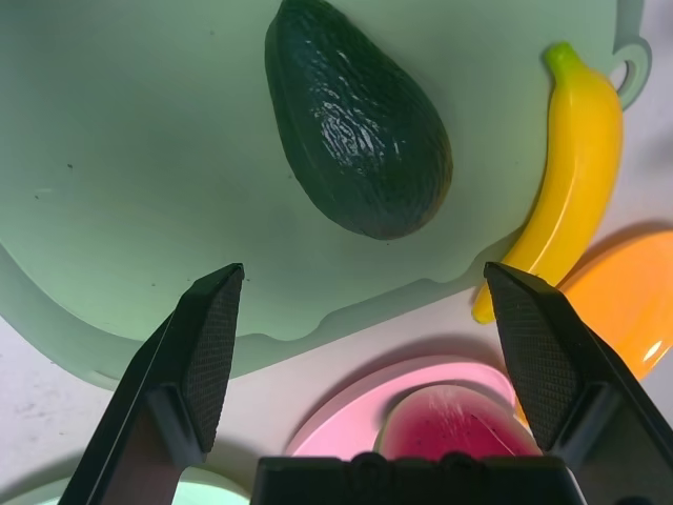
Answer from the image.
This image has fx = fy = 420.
Please estimate how far the spot at (627, 329) lies from the spot at (69, 439). (in metres) Number only.
0.404
Work out how far the spot at (138, 269) is from the camera's viewpoint. (in metres) Number only.
0.187
Does the camera see the spot at (627, 329) at a greater distance than the dark green avocado at (359, 121)?
Yes.
What's the length of the vector from the spot at (138, 269) to the dark green avocado at (359, 121)? (in metres) Number only.
0.119
The spot at (195, 407) vs the spot at (167, 230): is the first one nearer the camera?
Yes.
What's the distance from my viewpoint to the spot at (137, 243)? (in metres) Number only.
0.181
Need the farther of the spot at (69, 439) and the spot at (277, 132) from the camera.
spot at (69, 439)
Distance, the spot at (167, 230) to the spot at (195, 407)? (in metres) Number only.
0.115
